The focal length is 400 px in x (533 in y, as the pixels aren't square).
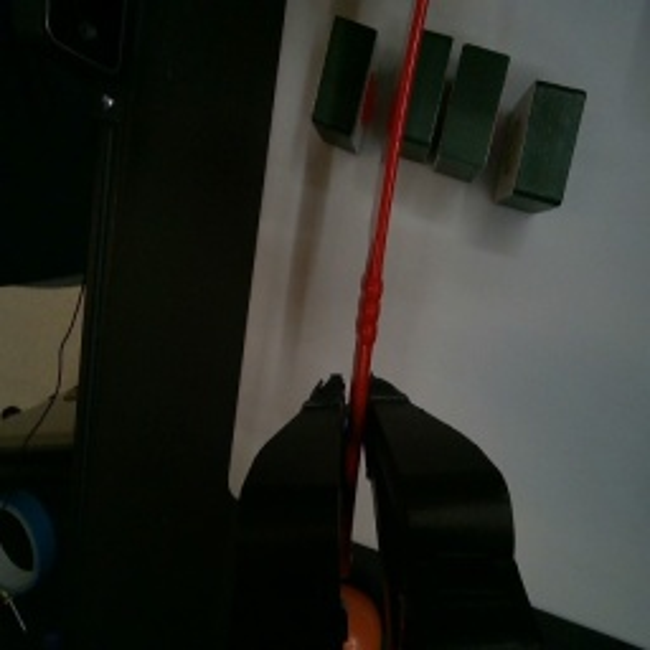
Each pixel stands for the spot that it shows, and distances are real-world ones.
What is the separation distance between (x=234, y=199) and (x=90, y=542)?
0.202m

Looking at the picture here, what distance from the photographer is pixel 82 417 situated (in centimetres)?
26.2

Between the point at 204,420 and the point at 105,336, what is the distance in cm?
7.7

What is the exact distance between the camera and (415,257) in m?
0.219

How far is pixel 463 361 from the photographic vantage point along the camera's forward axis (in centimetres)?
22.0

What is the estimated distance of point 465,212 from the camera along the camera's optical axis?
0.700ft

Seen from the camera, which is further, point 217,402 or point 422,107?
point 217,402

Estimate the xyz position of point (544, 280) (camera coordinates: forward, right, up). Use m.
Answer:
(0.210, 0.116, 0.018)

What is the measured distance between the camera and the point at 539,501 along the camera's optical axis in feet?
0.723

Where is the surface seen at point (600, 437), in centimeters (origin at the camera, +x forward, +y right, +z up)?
(21.2, 14.7, -4.5)

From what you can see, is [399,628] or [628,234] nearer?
[399,628]

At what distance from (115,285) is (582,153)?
27.4 cm

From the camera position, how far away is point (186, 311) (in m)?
0.243

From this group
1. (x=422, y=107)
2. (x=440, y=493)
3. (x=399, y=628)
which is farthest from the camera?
(x=422, y=107)

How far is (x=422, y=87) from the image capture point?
17.4 cm

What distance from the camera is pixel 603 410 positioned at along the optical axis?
8.28 inches

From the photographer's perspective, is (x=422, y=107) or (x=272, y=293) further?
(x=272, y=293)

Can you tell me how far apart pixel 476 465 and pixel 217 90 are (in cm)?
21.7

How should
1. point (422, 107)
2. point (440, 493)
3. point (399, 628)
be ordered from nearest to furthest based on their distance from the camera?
point (440, 493), point (399, 628), point (422, 107)

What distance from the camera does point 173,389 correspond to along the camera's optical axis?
249 mm

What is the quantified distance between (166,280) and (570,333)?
0.233 meters

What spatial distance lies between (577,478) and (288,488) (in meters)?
0.206

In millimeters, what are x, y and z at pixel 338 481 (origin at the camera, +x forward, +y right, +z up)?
(77, 2, -23)
